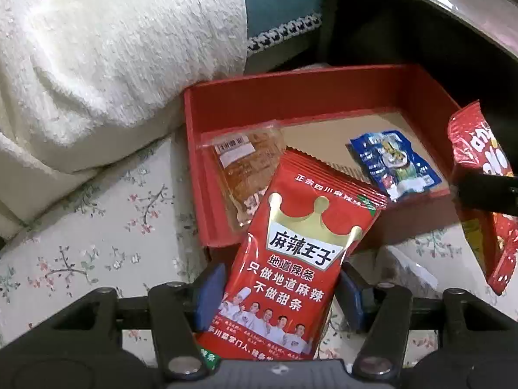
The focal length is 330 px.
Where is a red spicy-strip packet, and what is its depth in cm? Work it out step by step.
Pixel: (314, 214)
Endpoints: (241, 245), (333, 289)
Apparent span = √((333 - 241)² + (289 - 245)²) = 102 px
Physical span ≈ 4.9 cm
Distance = focal length × physical span / apparent span = 330 × 4.9 / 102 = 15.9 cm
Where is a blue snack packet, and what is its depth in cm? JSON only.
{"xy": [399, 170], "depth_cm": 32.0}
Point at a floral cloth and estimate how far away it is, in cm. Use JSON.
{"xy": [125, 232], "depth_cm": 28.2}
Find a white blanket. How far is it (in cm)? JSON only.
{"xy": [96, 34], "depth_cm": 21.3}
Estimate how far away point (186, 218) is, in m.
0.296
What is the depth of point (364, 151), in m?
0.343
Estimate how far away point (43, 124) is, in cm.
19.8
